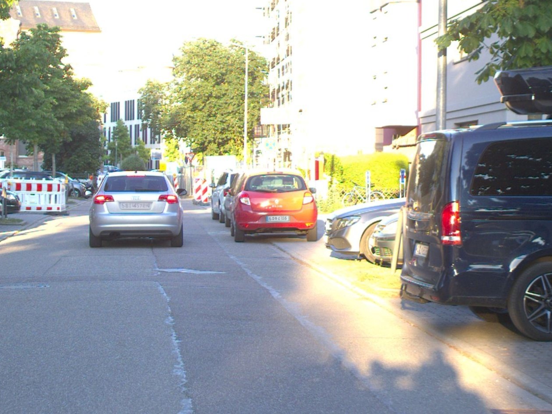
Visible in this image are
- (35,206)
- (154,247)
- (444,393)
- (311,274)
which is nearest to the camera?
(444,393)

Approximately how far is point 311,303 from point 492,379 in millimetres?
6400

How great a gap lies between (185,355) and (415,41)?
188 ft

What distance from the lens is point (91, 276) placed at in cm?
2098

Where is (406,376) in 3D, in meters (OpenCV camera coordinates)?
(1.00, 1.29, 11.55)

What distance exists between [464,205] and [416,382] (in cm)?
219

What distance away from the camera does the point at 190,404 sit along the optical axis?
9812 mm

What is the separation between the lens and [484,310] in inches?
515

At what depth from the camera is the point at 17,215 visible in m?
38.6

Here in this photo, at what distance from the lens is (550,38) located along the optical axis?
18393 mm

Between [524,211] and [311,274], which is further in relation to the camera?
[311,274]

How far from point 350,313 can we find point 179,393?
6.53 meters

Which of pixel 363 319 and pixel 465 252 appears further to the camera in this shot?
pixel 363 319

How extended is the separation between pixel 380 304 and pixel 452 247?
4.81 meters

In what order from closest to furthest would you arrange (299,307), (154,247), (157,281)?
(299,307) → (157,281) → (154,247)

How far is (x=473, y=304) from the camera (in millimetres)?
13017

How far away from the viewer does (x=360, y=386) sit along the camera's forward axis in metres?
11.0

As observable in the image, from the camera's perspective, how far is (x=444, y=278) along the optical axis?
43.3 feet

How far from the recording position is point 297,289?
1958 centimetres

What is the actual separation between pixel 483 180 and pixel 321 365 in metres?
2.33

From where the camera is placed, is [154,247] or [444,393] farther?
[154,247]

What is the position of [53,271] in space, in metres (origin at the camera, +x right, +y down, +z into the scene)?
(-3.28, 0.96, 22.25)

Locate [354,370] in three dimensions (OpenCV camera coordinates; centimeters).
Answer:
(61, 127, 1181)
